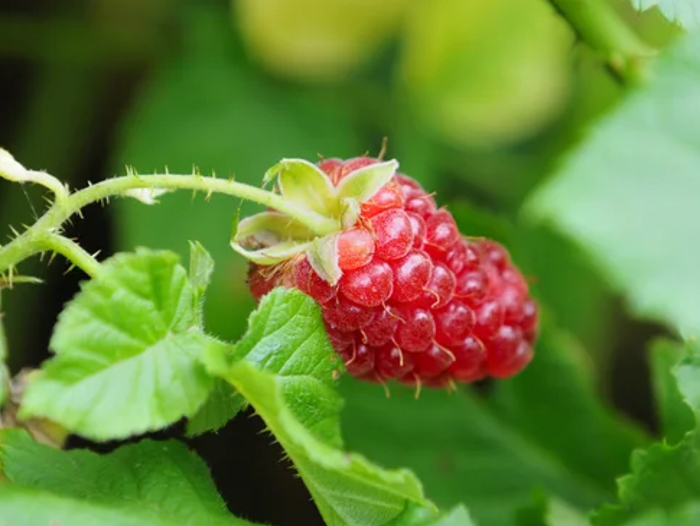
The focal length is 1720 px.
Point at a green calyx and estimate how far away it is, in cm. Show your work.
Location: (321, 204)
Endpoints: (244, 256), (396, 161)
Size in the image = sqrt((396 - 244)**2 + (256 - 161)**2) = 179 px
True size ~ 1.6 cm
Distance from the camera = focal length * true size / size in the image = 1720 * 1.6 / 179 = 15.4 cm
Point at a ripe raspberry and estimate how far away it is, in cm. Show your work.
Location: (412, 291)
Endpoints: (273, 213), (530, 354)
Size in the image = sqrt((530 - 273)**2 + (354 - 213)**2) = 293 px
True size ~ 2.7 cm
Distance from the camera = focal length * true size / size in the image = 1720 * 2.7 / 293 = 15.8 cm
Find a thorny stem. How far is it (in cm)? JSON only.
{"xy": [124, 188], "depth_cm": 14.7}
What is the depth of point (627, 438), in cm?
21.1
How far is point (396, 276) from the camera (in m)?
0.15
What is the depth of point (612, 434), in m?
0.21
